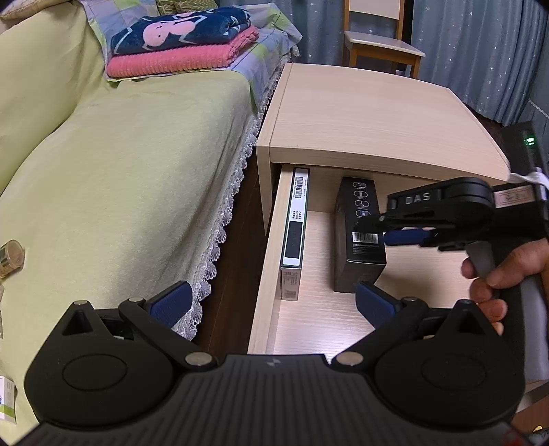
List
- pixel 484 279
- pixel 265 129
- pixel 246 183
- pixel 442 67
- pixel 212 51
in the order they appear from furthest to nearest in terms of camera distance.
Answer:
pixel 442 67
pixel 246 183
pixel 212 51
pixel 265 129
pixel 484 279

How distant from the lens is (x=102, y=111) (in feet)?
1.817

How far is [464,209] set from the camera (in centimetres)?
15.2

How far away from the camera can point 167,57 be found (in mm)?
671

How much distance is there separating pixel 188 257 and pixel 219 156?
230 millimetres

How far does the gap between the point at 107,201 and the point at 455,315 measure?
0.420m

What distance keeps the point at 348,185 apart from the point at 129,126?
0.463m

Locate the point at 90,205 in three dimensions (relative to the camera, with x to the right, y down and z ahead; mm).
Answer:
(-291, -27, 328)

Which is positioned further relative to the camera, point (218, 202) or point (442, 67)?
point (442, 67)

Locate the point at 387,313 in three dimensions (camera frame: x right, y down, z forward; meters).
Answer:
(0.049, 0.040, 0.100)

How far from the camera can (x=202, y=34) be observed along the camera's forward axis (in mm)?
625

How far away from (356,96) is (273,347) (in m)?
0.388

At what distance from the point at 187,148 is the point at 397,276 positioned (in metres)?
0.405

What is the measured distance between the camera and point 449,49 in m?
1.111

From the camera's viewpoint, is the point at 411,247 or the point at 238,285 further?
the point at 238,285

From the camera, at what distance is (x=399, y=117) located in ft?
1.083

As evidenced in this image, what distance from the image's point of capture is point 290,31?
1.205 meters

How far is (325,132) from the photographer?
30.0 cm

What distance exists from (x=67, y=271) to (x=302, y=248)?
0.309 metres

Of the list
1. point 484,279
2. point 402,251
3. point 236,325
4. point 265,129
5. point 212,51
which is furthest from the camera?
point 212,51

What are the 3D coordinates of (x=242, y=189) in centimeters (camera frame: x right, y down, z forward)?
(-11.5, -11.6, 89.3)

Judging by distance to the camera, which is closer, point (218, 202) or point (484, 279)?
point (484, 279)

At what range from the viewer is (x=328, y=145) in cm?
28.4
